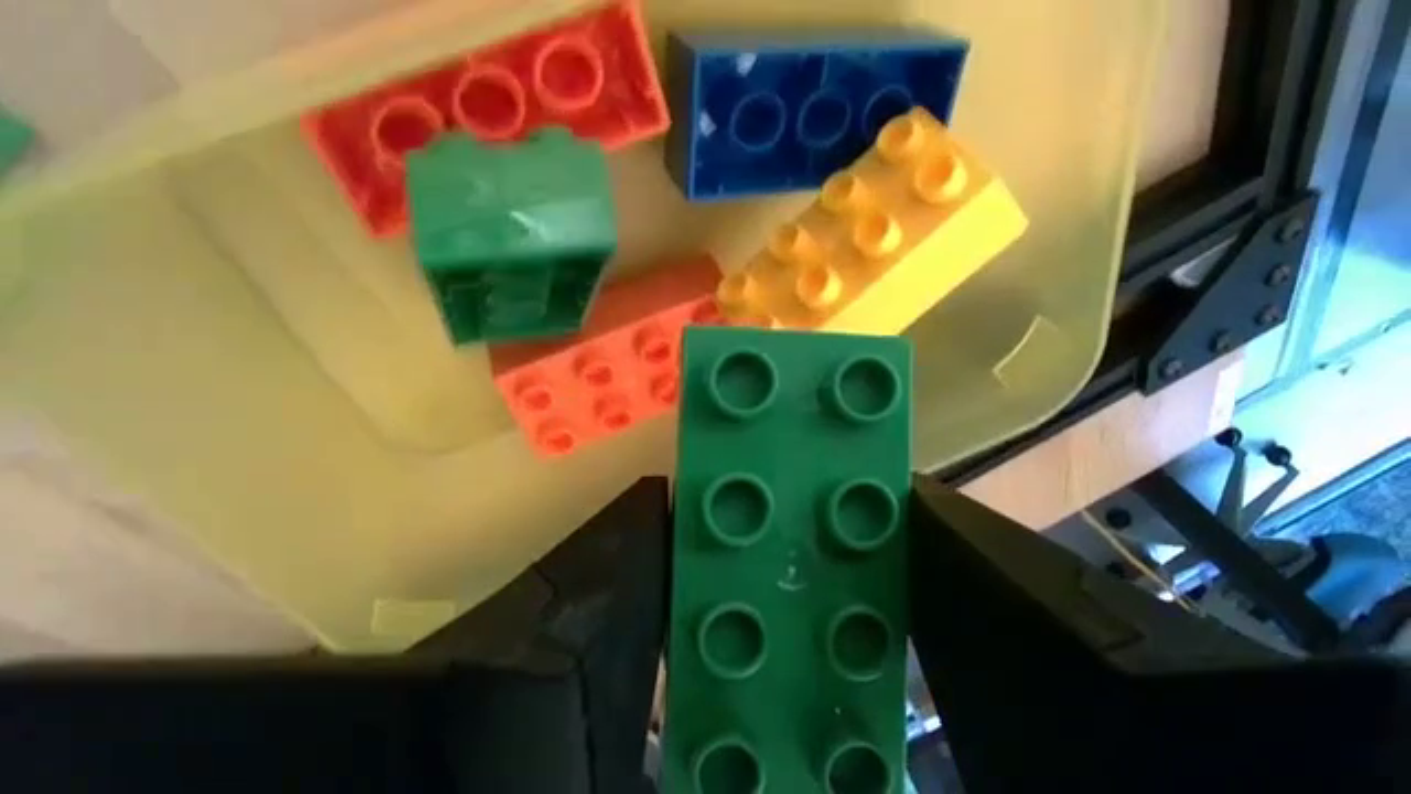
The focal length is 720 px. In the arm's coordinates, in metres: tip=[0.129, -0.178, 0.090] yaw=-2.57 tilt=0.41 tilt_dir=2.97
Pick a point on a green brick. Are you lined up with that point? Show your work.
Green brick: pixel (785, 653)
Going straight down, the gripper lands at: (772, 519)
Gap right in the picture ≈ -0.007 m
Gap up in the picture ≈ -0.003 m
Picture right, in the arm's axes = (cos(yaw), sin(yaw)) = (cos(-2.57), sin(-2.57)) = (-0.841, -0.541)
Picture up, in the arm's axes = (-sin(yaw), cos(yaw)) = (0.541, -0.841)
Move = gap right × picture right + gap up × picture up = -0.007 × (-0.841, -0.541) + (-0.003) × (0.541, -0.841) = (0.004, 0.006) m
Goal = tip + move = (0.129, -0.178) + (0.004, 0.006) = (0.133, -0.172) m
Length of the move = √(0.004² + 0.006²) = 0.007 m
Lined up (within 0.02 m)? 0.007 < 0.02, so yes
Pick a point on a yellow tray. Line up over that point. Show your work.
Yellow tray: pixel (232, 360)
Going straight down, the gripper lands at: (772, 519)
Gap right in the picture ≈ -0.099 m
Gap up in the picture ≈ -0.016 m (measured in the arm's xy plane; from this camera angle, the point appears above the landing spot)
Picture right, in the arm's axes = (cos(yaw), sin(yaw)) = (cos(-2.57), sin(-2.57)) = (-0.841, -0.541)
Picture up, in the arm's axes = (-sin(yaw), cos(yaw)) = (0.541, -0.841)
Move = gap right × picture right + gap up × picture up = -0.099 × (-0.841, -0.541) + (-0.016) × (0.541, -0.841) = (0.075, 0.067) m
Goal = tip + move = (0.129, -0.178) + (0.075, 0.067) = (0.204, -0.111) m
Length of the move = √(0.075² + 0.067²) = 0.101 m
Lined up before the move (within 0.02 m)? 0.101 ≥ 0.02, so no
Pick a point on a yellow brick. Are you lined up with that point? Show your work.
Yellow brick: pixel (913, 217)
Going straight down, the gripper lands at: (772, 519)
Gap right in the picture ≈ 0.052 m
Gap up in the picture ≈ 0.021 m
Picture right, in the arm's axes = (cos(yaw), sin(yaw)) = (cos(-2.57), sin(-2.57)) = (-0.841, -0.541)
Picture up, in the arm's axes = (-sin(yaw), cos(yaw)) = (0.541, -0.841)
Move = gap right × picture right + gap up × picture up = 0.052 × (-0.841, -0.541) + 0.021 × (0.541, -0.841) = (-0.032, -0.046) m
Goal = tip + move = (0.129, -0.178) + (-0.032, -0.046) = (0.097, -0.224) m
Length of the move = √((-0.032)² + (-0.046)²) = 0.056 m
Lined up (within 0.02 m)? 0.056 ≥ 0.02, so no
